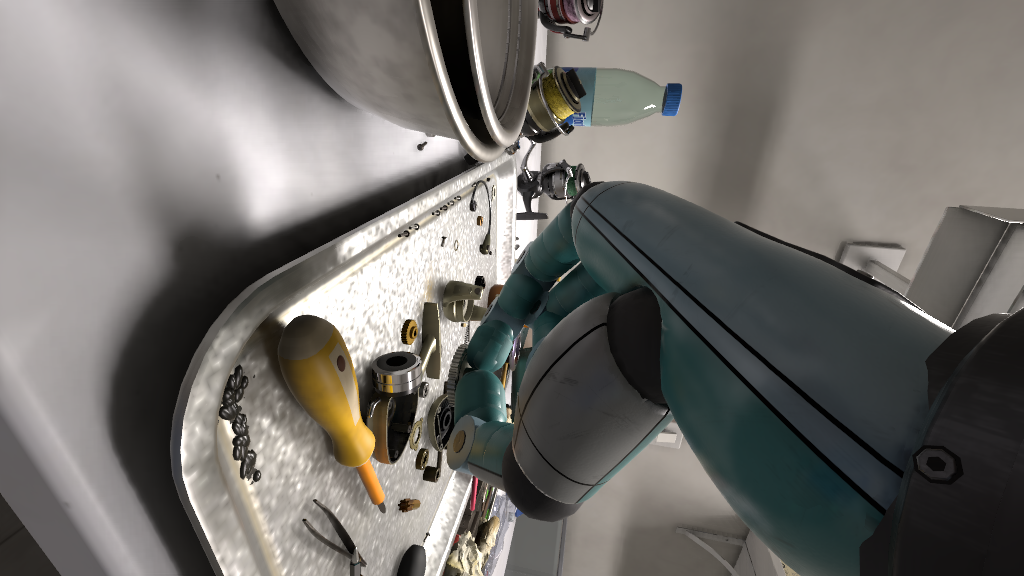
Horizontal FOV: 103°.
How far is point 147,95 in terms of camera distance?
0.107m

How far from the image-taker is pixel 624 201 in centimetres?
11.5

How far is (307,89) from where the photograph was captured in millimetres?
164

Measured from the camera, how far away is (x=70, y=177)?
0.093 m

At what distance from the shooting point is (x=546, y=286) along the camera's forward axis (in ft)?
0.625

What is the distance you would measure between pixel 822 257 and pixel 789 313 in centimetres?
2.5

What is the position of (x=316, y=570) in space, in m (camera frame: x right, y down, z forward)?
(-0.096, 0.139, 0.201)

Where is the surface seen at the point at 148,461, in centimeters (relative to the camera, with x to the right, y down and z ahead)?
(-10.5, 5.0, 11.7)

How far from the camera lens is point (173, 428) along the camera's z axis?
10.3 centimetres

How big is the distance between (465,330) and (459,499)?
17.1cm

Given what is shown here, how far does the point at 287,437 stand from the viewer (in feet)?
0.558

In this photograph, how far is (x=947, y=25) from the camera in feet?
2.119

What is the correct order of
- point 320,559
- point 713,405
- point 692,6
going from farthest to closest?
point 692,6 → point 320,559 → point 713,405

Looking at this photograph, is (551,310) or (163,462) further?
(551,310)

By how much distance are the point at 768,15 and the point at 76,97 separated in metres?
0.897

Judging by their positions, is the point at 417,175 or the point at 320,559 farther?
the point at 417,175

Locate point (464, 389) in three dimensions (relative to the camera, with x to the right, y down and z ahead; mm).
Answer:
(-20, 42, 168)

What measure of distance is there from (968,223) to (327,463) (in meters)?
0.838

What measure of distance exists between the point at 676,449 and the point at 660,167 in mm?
746

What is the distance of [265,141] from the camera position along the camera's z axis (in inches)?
5.75

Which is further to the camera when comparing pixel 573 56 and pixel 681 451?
pixel 681 451

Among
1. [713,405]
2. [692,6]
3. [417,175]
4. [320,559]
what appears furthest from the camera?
[692,6]

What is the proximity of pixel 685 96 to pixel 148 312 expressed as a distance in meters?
0.852
